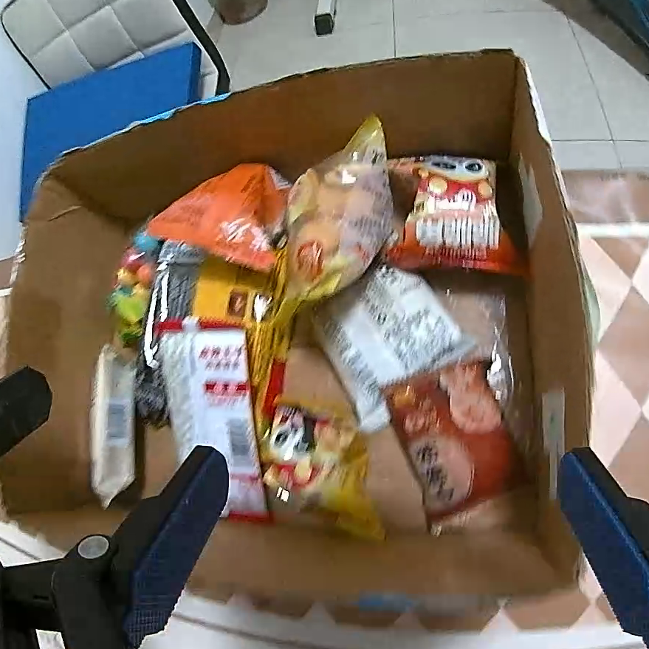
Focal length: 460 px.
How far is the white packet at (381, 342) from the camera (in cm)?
29.2
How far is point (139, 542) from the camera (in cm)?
7.0
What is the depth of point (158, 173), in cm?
30.6
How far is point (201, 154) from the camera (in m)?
0.291
